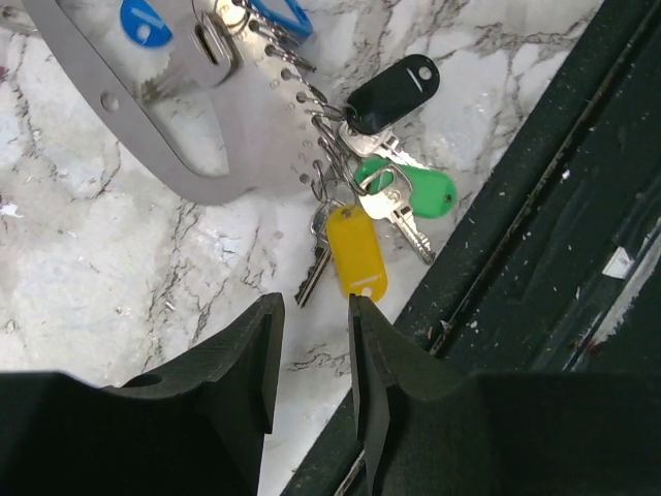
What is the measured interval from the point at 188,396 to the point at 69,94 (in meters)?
0.172

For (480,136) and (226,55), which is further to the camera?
(480,136)

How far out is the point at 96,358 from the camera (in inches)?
7.37

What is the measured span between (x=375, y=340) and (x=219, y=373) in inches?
1.52

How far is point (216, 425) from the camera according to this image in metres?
0.077

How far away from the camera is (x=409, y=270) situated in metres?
0.198

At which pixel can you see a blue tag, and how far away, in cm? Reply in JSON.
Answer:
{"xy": [145, 21], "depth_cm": 16.9}

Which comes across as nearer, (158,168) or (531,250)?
(158,168)

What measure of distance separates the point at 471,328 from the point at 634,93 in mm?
144

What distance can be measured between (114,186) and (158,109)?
0.131ft

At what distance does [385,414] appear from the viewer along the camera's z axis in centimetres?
7.3

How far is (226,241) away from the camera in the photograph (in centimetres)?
18.8

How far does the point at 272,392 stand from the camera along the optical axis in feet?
0.447

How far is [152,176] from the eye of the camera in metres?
0.182

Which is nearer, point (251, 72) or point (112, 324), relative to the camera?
point (251, 72)

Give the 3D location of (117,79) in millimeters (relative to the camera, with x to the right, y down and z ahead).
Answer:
(-95, -76, 175)

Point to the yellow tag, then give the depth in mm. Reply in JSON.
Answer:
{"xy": [356, 253], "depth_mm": 179}

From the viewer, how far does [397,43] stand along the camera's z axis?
0.612 feet

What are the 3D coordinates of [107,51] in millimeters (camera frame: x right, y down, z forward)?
(-99, -88, 175)
